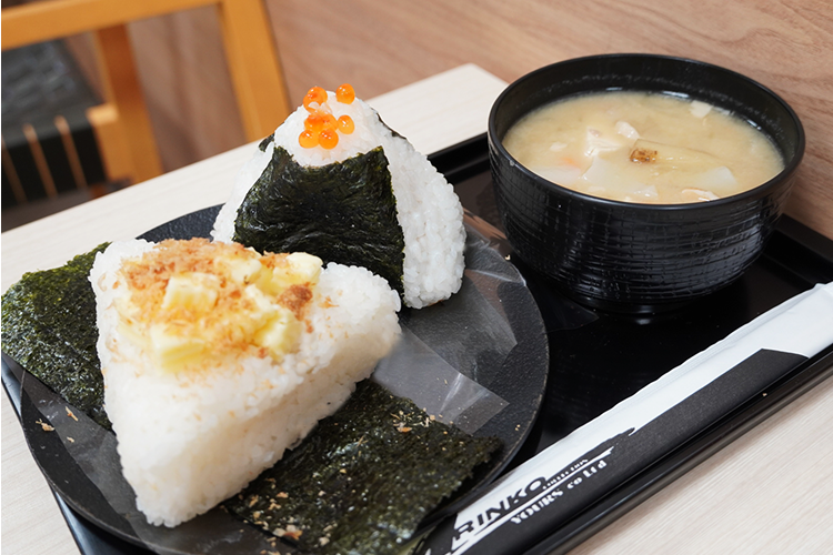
**Question:** the depth at the rice ball with cheese at (226, 361)? Give it in cm. Digits only.
**Answer:** 33.7

**Question:** What is the true length of the bowl rim at (644, 205), not its size in pixels? Give it in cm. Digits only.
**Answer:** 11.0

**Question:** Planning a pinch grasp: is the rice ball with cheese at (226, 361) narrower than the 4 cm finger gap?
**Answer:** no

**Question:** Jaw opening for the black ceramic bowl at (633, 230)? Give it in cm. Digits only.
**Answer:** 10.7

